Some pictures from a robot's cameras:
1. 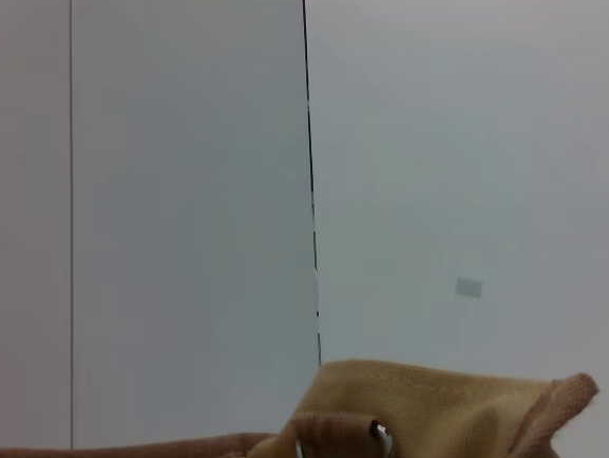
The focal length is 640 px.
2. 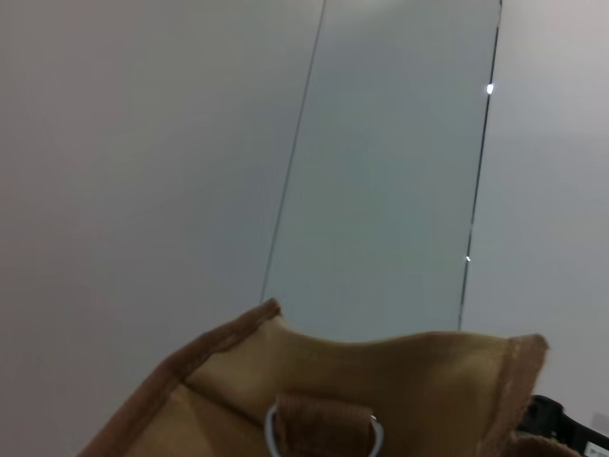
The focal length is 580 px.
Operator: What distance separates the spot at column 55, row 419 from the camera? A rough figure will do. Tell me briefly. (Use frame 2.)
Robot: Depth: 17 inches.
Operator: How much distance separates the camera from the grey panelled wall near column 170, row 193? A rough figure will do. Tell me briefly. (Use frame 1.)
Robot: Looks like 24 inches.
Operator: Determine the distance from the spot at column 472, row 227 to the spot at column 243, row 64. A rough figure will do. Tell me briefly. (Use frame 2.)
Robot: About 18 inches, straight-line.
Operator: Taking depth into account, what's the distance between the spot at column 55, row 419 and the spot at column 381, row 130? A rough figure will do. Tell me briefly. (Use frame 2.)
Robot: Looks like 19 inches.
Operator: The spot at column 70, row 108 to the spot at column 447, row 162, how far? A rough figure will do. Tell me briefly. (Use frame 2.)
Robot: Estimated: 21 inches.
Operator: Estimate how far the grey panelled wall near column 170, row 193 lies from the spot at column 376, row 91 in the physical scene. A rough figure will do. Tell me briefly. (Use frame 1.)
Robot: Approximately 13 inches.
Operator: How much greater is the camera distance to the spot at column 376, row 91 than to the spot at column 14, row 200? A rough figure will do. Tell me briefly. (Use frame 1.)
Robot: My estimate is 14 inches.
